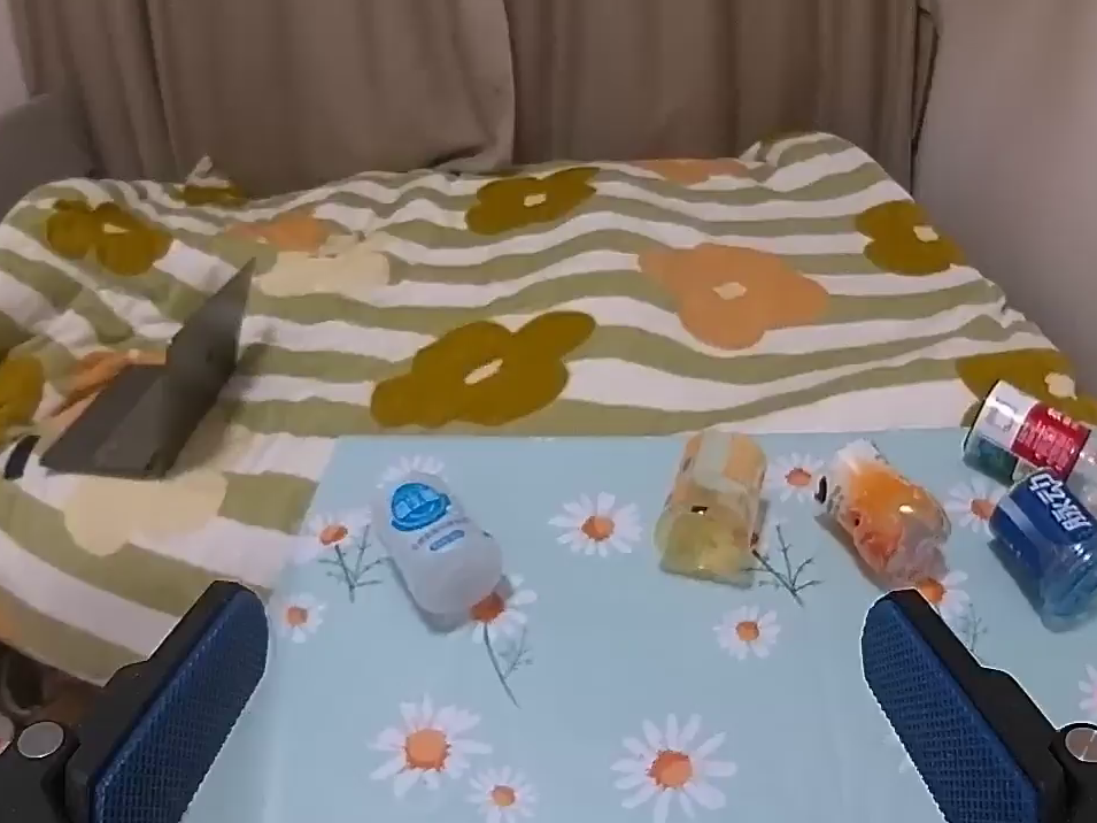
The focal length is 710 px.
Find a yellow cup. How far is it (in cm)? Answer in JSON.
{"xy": [711, 506], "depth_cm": 41.3}
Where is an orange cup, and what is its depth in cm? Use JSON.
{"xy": [883, 523], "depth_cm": 40.2}
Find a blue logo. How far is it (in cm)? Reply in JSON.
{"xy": [420, 508], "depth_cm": 41.9}
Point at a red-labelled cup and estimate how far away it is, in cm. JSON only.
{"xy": [1038, 430], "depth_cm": 44.3}
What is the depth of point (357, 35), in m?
1.40
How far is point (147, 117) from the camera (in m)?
1.47
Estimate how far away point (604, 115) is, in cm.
158.8
